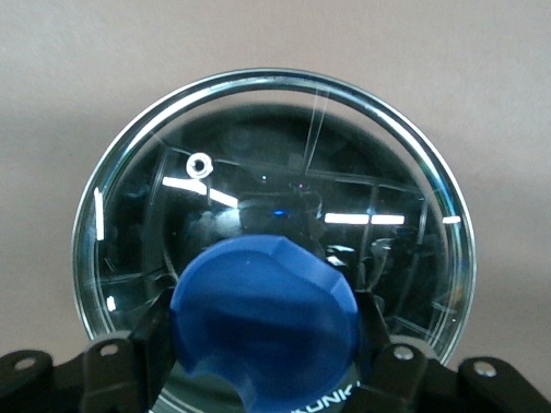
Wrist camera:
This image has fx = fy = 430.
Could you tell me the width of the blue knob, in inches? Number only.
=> 2.4
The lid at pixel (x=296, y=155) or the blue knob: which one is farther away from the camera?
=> lid
